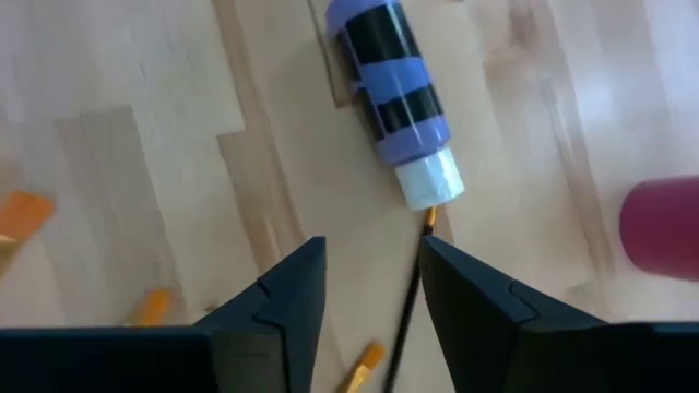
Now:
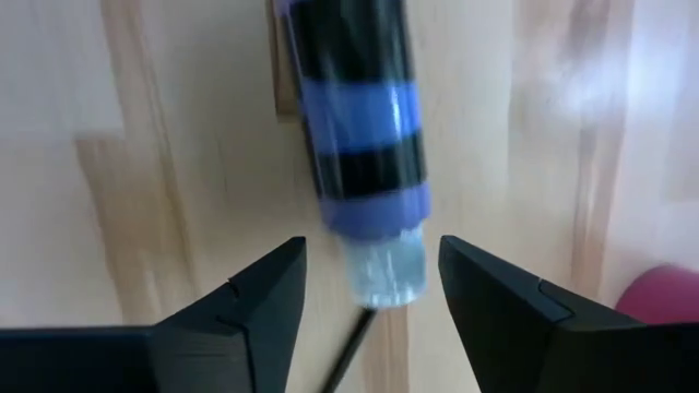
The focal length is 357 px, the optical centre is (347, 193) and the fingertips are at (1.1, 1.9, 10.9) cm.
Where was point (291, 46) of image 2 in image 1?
[347, 50]
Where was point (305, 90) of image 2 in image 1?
[361, 71]
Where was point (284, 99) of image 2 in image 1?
[339, 96]
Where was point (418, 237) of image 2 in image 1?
[448, 151]
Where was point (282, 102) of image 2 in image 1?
[337, 98]
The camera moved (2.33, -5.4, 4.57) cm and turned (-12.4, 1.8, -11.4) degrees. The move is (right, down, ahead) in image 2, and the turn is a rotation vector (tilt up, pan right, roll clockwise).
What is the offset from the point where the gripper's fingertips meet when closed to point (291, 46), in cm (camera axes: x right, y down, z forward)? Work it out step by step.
Match in image 1: (347, 50)
Lens distortion: small
Without the rotation = (347, 50) rotated by (12.4, -1.8, 11.4) degrees = (375, -47)
Parallax in y = -47 - 46 = -93 px
Pixels from centre = -47 - 193 = -240 px
Depth = (focal length × move down - pixels from centre × move ahead) / parallax = (357 × (-5.4) - (-240) × 4.57) / (-93) = (-1927.8 - (-1096.8)) / (-93) = -831 / (-93) = 8.9 cm
Right of the camera = (x - centre x) × depth / focal length = (291 - 347) × 8.9 / 357 = -1.4 cm
Down from the camera = (y - centre y) × depth / focal length = (46 - 193) × 8.9 / 357 = -3.7 cm
Offset = (right, down, depth) - fingertips = (-1.4, -3.7, 8.9) - (1.1, 1.9, 10.9) = (-2.5, -5.6, -2.0) cm
Between the fingers? no
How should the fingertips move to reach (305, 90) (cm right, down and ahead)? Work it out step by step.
Match in image 1: (361, 71)
Lens distortion: small
Without the rotation = (361, 71) rotated by (12.4, -1.8, 11.4) degrees = (385, -18)
Parallax in y = -18 - 90 = -108 px
Pixels from centre = -18 - 193 = -211 px
Depth = (focal length × move down - pixels from centre × move ahead) / parallax = (357 × (-5.4) - (-211) × 4.57) / (-108) = (-1927.8 - (-964.27)) / (-108) = -963.53 / (-108) = 8.9 cm
Right of the camera = (x - centre x) × depth / focal length = (305 - 347) × 8.9 / 357 = -1.0 cm
Down from the camera = (y - centre y) × depth / focal length = (90 - 193) × 8.9 / 357 = -2.6 cm
Offset = (right, down, depth) - fingertips = (-1.0, -2.6, 8.9) - (1.1, 1.9, 10.9) = (-2.1, -4.5, -2.0) cm
Between the fingers? no
